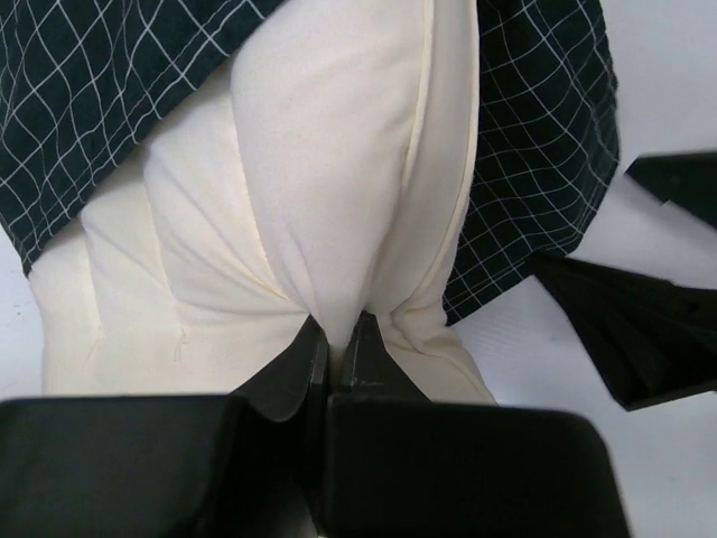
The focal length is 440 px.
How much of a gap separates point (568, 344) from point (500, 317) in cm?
5.3

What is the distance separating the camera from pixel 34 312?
1.082 feet

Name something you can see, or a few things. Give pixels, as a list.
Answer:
- pillow (325, 168)

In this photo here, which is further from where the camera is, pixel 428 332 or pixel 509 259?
pixel 509 259

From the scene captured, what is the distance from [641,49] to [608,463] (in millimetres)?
340

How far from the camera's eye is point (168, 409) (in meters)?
0.034

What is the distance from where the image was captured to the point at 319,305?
12.6 centimetres

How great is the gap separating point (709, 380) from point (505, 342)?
0.526 ft

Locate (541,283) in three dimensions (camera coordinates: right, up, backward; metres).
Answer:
(0.089, -0.005, -0.213)

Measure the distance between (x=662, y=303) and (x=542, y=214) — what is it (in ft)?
0.437

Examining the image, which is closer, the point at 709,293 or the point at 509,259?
the point at 709,293

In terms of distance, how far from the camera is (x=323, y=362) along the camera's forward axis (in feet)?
0.327

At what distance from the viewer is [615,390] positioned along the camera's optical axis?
19.3 centimetres

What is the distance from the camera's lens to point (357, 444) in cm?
3.3

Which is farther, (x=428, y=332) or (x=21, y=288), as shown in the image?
(x=21, y=288)

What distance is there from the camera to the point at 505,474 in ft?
0.101

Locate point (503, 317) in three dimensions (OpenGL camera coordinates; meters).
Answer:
(0.103, -0.032, -0.312)

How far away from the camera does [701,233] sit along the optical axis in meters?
0.297
